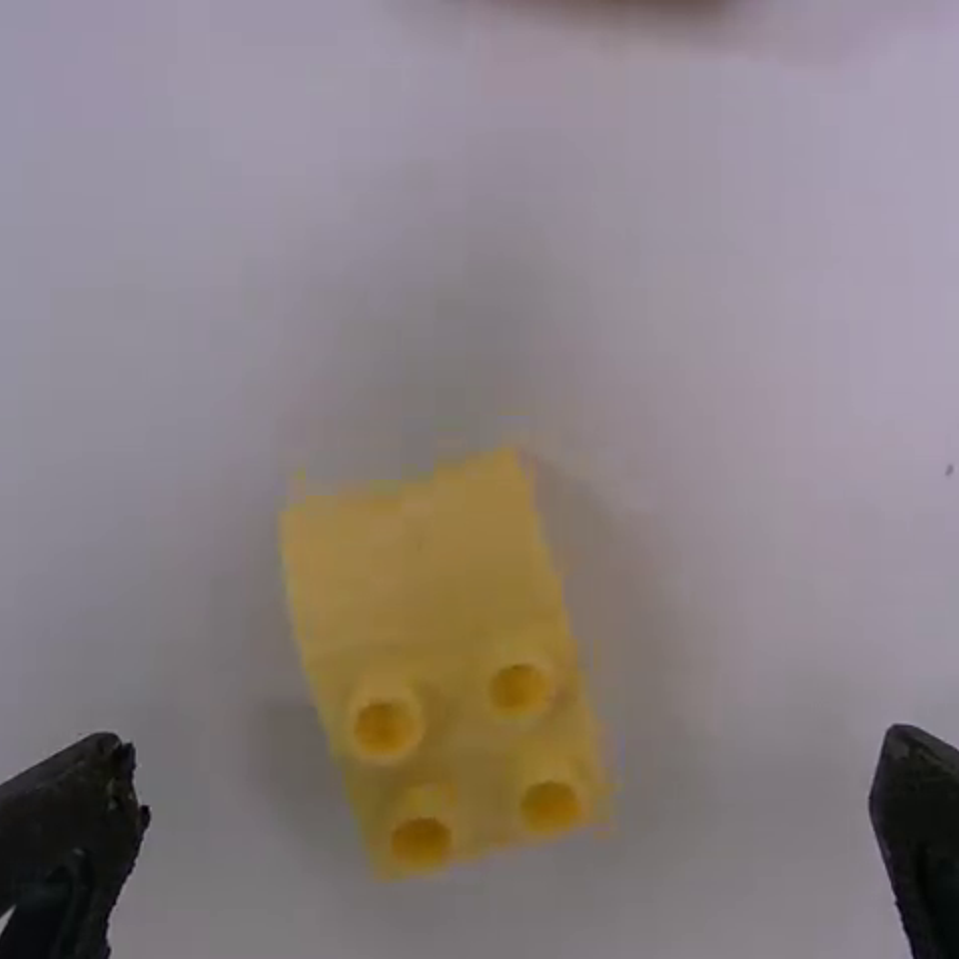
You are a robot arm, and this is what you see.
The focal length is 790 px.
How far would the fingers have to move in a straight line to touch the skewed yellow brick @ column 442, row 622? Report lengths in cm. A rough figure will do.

Around 2 centimeters, I'd say.

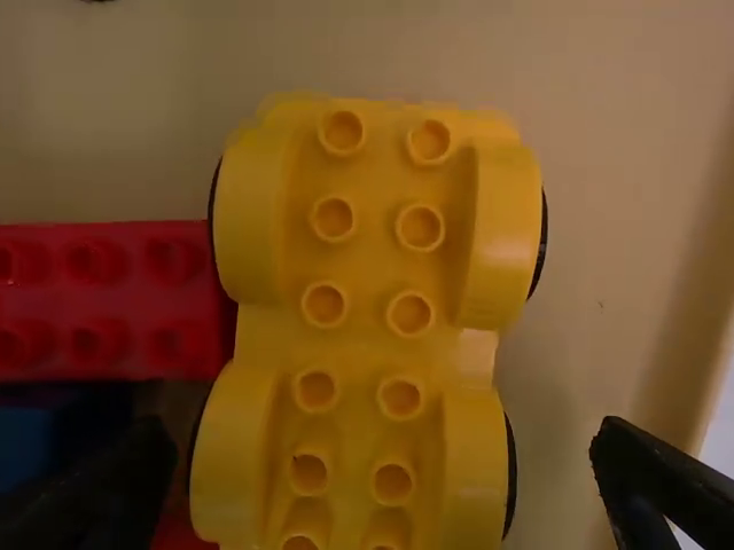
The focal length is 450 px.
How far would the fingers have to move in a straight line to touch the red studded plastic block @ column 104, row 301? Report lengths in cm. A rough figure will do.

Around 6 centimeters, I'd say.

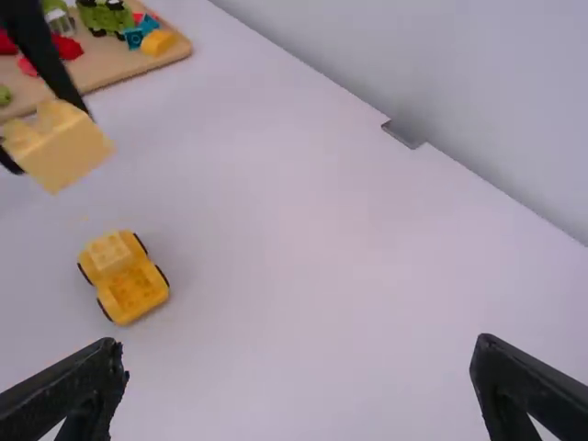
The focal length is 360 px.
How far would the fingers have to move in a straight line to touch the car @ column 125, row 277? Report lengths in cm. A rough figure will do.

Around 30 centimeters, I'd say.

